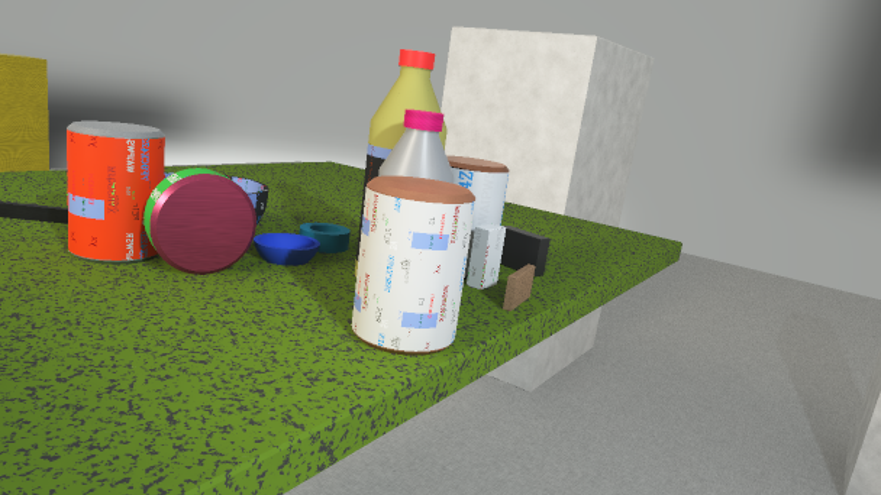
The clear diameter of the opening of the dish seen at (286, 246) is 5.2 cm.
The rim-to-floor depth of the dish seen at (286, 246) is 1.5 cm.
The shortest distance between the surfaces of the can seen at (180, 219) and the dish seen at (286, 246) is 1.8 cm.
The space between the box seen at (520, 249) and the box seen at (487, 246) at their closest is 6.2 cm.
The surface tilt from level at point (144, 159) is 90 degrees.
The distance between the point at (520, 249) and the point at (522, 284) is 11.7 cm.
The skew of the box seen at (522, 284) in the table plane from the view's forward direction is 24 degrees.
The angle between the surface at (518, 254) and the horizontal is 90 degrees.
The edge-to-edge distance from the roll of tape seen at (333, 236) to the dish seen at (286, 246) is 1.2 cm.
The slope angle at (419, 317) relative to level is 90 degrees.
